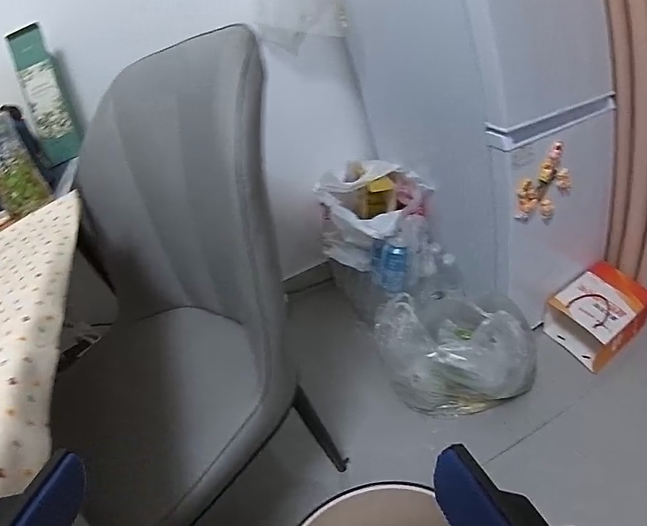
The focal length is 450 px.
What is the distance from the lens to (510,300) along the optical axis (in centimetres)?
91.8

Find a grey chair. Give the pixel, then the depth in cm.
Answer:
[200,276], 76.0 cm

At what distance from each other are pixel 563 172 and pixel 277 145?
0.74 meters

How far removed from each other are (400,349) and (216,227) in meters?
0.51

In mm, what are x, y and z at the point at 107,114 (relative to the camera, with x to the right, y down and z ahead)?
(-378, -283, 708)

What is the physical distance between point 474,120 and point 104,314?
1105 mm

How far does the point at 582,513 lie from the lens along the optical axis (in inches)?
27.28

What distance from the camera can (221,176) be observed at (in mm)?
489

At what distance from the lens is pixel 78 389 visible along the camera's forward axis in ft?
2.27

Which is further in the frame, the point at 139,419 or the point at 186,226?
the point at 186,226

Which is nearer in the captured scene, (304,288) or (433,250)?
(433,250)

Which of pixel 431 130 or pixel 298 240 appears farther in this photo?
pixel 298 240

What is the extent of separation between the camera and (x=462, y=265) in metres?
1.13

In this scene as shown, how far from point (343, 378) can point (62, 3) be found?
1.21 m

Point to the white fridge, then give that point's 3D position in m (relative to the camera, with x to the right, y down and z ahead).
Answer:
[458, 9], at (0.259, -0.466, 0.692)

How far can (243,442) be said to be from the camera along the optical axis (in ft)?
1.83

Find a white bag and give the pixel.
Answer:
[366, 218]

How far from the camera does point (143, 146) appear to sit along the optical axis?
69.5 cm

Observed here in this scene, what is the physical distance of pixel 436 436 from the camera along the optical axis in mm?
940

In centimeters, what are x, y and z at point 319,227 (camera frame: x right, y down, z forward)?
(-1.2, -10.9, 137.1)
